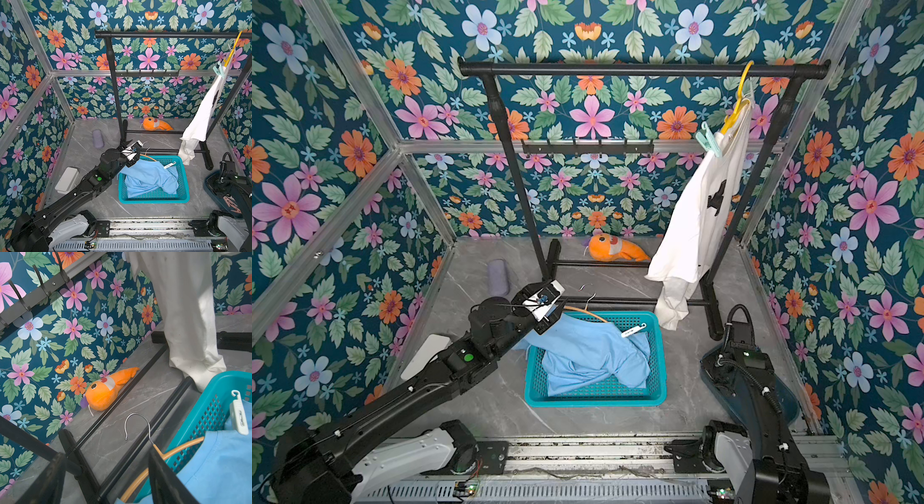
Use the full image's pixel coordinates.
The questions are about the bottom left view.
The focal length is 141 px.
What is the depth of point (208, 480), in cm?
20.9
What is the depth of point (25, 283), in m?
0.413
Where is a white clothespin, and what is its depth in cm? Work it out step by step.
Location: (238, 414)
Edges: (232, 390), (241, 434)
Apparent size = sqrt((241 - 232)**2 + (434 - 390)**2) = 45 px
True size ~ 7.8 cm
Depth = focal length * true size / apparent size = 141 * 7.8 / 45 = 24.4 cm
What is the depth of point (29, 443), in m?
0.267
